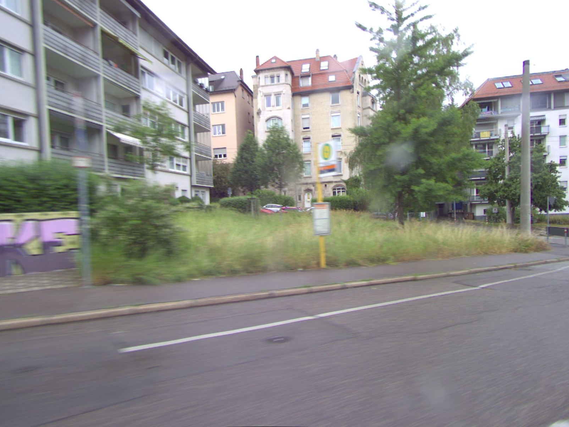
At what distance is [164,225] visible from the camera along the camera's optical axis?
8597 mm

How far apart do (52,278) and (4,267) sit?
2.86 ft

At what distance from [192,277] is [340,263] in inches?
179

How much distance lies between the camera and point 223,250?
902 cm

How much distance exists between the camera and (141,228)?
817 cm

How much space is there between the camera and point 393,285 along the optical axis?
8.34 metres

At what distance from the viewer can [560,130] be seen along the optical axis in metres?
51.3

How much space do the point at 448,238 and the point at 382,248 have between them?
4218 mm

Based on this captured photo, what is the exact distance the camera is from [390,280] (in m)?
8.90

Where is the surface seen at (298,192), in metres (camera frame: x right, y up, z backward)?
(2.00, 3.00, -51.92)

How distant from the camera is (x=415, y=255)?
41.1 ft

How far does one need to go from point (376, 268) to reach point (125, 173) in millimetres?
18288

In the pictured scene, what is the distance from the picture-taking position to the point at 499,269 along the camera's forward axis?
36.5 ft

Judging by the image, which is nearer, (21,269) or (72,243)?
(21,269)

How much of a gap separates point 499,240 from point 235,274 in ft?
42.9

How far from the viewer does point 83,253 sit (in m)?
6.65

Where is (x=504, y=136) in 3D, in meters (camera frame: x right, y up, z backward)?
(26.07, 8.74, -42.76)

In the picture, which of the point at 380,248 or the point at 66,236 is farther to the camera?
the point at 380,248

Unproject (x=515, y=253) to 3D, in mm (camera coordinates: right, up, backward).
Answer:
(9479, -1587, -14840)

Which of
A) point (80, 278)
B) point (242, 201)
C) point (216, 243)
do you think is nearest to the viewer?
point (80, 278)

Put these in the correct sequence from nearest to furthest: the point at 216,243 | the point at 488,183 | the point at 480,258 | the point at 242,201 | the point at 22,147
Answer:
the point at 216,243, the point at 480,258, the point at 22,147, the point at 242,201, the point at 488,183

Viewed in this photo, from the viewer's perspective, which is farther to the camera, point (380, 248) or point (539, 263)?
point (539, 263)

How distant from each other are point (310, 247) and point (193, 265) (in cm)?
347
